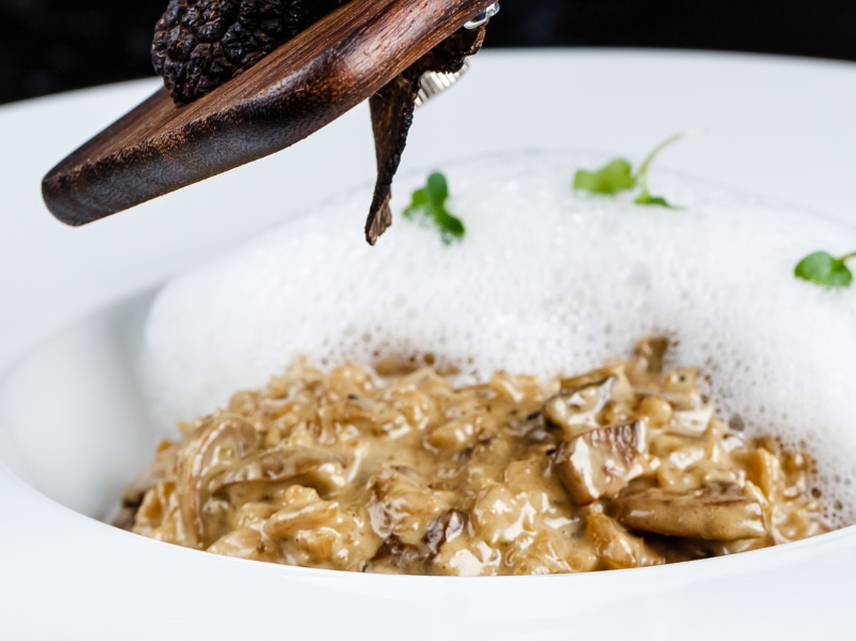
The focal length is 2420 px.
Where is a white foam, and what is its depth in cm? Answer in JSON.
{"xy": [599, 301], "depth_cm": 40.5}
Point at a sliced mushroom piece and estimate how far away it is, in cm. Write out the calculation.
Pixel: (693, 513)
Opposite edges: (613, 508), (761, 517)
Apparent span = √((761 - 613)² + (517 - 508)²) = 148 px
Real span ≈ 2.1 cm
Depth = focal length · real span / apparent span = 2420 · 2.1 / 148 = 34.3 cm
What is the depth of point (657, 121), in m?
0.481
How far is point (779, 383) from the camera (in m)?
0.382
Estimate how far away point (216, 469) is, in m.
0.364
